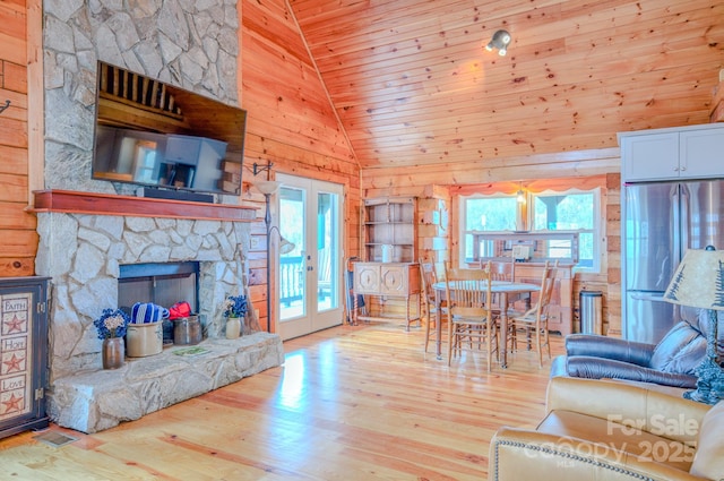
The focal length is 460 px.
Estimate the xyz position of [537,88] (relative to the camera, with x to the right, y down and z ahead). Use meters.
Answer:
(1.99, -1.71, 5.21)

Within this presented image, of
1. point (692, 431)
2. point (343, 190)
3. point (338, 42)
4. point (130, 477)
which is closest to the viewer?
point (692, 431)

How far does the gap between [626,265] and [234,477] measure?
4.36 meters

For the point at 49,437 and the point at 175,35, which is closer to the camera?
the point at 49,437

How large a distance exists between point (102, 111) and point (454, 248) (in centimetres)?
540

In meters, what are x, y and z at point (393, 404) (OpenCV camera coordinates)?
(0.24, 1.24, 3.49)

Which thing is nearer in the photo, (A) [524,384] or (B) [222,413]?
(B) [222,413]

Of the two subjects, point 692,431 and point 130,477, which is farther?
point 130,477

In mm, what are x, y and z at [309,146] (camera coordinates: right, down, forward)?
(-693, -1237, 6066)

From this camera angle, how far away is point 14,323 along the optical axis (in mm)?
2924

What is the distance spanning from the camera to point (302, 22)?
545 centimetres

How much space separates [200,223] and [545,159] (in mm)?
4330

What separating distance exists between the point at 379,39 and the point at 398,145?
1.72 metres

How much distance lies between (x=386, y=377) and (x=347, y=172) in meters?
3.66

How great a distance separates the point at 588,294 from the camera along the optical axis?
5867mm

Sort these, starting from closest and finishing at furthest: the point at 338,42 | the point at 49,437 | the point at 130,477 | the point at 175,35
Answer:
the point at 130,477, the point at 49,437, the point at 175,35, the point at 338,42

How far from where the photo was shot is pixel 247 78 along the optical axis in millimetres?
5012

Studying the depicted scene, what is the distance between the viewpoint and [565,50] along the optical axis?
4746mm

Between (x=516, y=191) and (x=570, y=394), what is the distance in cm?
521

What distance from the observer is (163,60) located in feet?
13.5

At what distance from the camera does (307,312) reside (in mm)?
6121

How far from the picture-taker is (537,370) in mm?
4406

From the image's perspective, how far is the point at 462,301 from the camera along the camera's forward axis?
4547 mm
